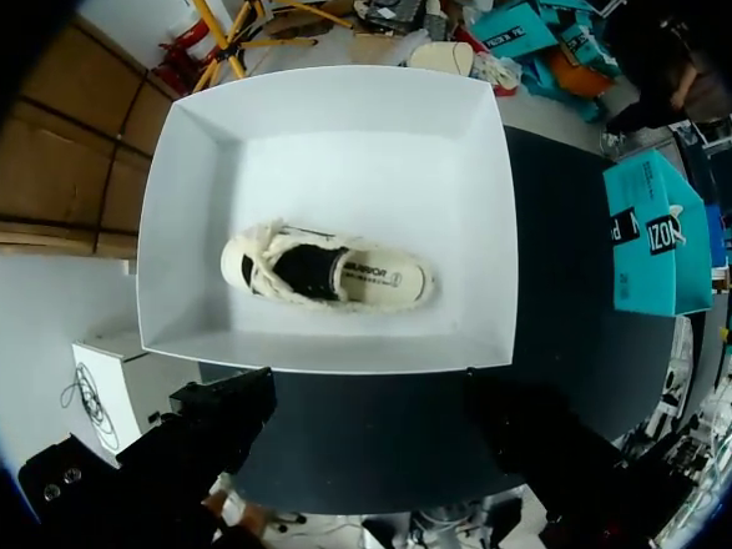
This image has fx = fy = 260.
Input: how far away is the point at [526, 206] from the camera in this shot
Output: I'd say 34.7 cm.
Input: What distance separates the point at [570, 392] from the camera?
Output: Close to 34.0 cm.
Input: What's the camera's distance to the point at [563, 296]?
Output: Somewhere near 34.4 cm.
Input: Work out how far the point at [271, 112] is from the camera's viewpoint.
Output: Roughly 28.4 cm.
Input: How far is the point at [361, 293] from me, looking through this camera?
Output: I'd say 31.8 cm.
